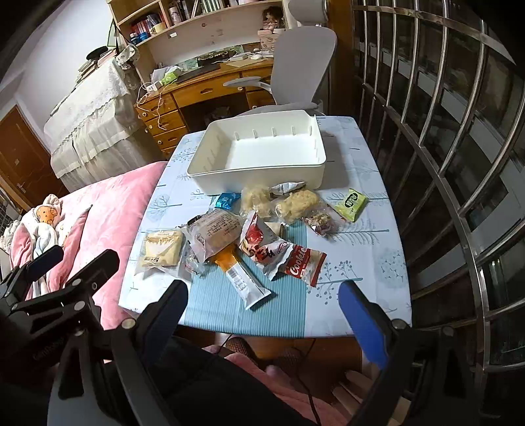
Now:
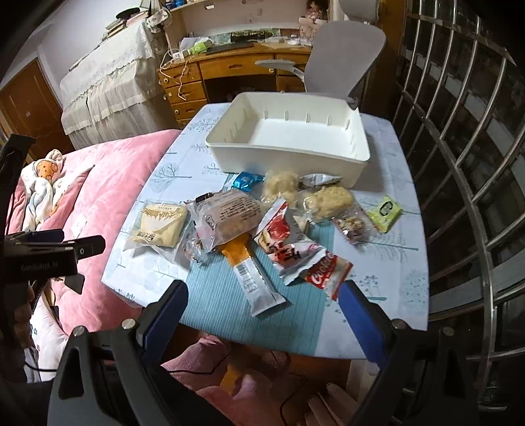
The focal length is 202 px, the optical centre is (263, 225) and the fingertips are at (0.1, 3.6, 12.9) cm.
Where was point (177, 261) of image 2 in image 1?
[180, 275]
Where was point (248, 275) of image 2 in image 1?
[237, 276]
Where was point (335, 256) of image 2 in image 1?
[308, 249]
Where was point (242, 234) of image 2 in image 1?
[228, 245]
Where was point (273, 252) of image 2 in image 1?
[253, 254]
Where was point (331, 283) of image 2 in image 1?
[307, 272]
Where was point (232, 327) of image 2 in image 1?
[232, 322]
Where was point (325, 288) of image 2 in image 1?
[303, 277]
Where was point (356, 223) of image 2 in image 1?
[322, 219]
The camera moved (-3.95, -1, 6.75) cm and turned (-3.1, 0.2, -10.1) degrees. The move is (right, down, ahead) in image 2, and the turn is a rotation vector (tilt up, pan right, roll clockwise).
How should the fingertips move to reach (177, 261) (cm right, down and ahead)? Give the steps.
Same point in image 1: (180, 275)
Lens distortion: too large to triangulate
Depth ≈ 33.9 cm
Right of the camera ≈ -15.7 cm
Down from the camera ≈ 6.5 cm
From the fingertips = (right, down, depth) - fingertips = (-15.7, 6.5, 33.9) - (0.1, 3.6, 12.9) = (-15.8, 2.9, 21.0) cm
Is that point where the fingertips would close? no
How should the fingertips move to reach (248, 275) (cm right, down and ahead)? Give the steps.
Same point in image 1: (237, 276)
Lens distortion: small
Corrected for the turn = (237, 276) rotated by (3.1, -0.2, 10.1) degrees = (229, 259)
Disparity in x = 229 - 248 = -19 px
Pixels from centre = 229 - 263 = -34 px
Depth = (focal length * move right - pixels from centre * move ahead) / disparity = (202 * (-3.95) - (-34) * 6.75) / (-19) = (-797.9 - (-229.5)) / (-19) = -568.4 / (-19) = 29.9 cm
Right of the camera = (x - centre x) * depth / focal length = (248 - 263) * 29.9 / 202 = -2.2 cm
Down from the camera = (y - centre y) * depth / focal length = (275 - 225) * 29.9 / 202 = 7.4 cm
From the fingertips = (right, down, depth) - fingertips = (-2.2, 7.4, 29.9) - (0.1, 3.6, 12.9) = (-2.3, 3.8, 17.0) cm
Is that point where the fingertips would close? no
